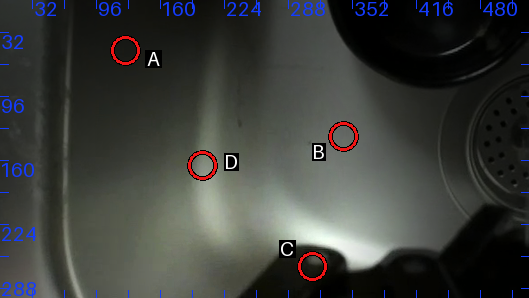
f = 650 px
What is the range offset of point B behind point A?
about 5.8 cm
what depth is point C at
about 12.2 cm
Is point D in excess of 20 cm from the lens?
yes
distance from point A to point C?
about 22.1 cm
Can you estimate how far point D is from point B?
about 8.4 cm
